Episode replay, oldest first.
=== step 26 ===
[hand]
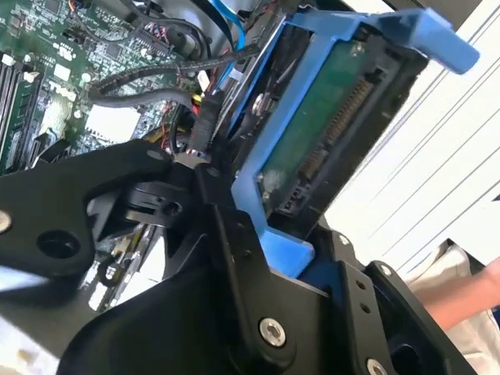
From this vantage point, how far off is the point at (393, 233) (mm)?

around 439 mm

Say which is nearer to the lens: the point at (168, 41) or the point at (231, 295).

the point at (231, 295)

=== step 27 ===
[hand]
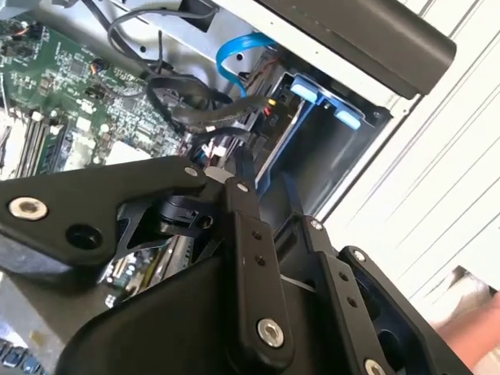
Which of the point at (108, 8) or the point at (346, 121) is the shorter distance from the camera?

the point at (346, 121)

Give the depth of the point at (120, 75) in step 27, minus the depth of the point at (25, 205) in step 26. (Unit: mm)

258 mm

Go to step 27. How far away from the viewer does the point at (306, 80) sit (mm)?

around 193 mm

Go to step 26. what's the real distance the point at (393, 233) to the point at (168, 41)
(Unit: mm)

around 364 mm

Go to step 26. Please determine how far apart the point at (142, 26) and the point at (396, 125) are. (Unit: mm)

around 281 mm

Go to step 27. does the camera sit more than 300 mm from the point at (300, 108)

no

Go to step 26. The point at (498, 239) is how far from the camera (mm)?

around 573 mm

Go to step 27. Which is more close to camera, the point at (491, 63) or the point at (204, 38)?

the point at (204, 38)

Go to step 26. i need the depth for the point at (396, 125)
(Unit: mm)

around 360 mm

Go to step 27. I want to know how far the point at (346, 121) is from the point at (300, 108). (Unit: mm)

around 31 mm

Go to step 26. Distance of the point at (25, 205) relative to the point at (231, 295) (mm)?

around 47 mm

